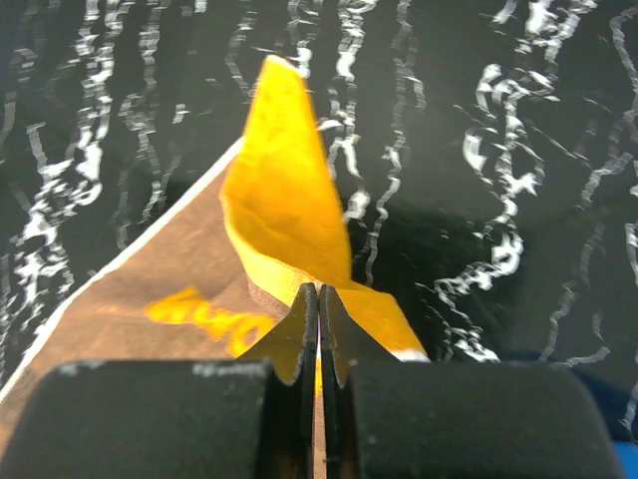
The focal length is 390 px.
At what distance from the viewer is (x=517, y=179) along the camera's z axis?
267mm

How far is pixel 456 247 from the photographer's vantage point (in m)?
0.268

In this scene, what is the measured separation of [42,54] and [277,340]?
0.383 meters

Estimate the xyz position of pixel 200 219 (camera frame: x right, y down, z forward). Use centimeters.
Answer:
(-9.1, -1.9, 29.2)

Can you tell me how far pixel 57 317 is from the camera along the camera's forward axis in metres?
0.297

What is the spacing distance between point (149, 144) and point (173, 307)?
5.20 inches

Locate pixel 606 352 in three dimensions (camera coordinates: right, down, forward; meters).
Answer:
(0.182, 0.070, 0.247)

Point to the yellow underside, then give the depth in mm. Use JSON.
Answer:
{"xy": [284, 191], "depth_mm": 278}

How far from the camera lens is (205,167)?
30.0 centimetres

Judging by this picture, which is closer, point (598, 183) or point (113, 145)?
point (598, 183)

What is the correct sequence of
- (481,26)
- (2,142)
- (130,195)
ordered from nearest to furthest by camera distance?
1. (481,26)
2. (130,195)
3. (2,142)

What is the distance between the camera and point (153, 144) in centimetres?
30.8

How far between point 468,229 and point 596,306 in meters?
0.095

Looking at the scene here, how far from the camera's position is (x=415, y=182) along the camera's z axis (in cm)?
27.6

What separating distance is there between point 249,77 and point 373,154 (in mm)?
116

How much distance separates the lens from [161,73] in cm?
31.5

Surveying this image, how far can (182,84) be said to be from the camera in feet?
1.019

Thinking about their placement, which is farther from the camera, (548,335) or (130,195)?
(130,195)
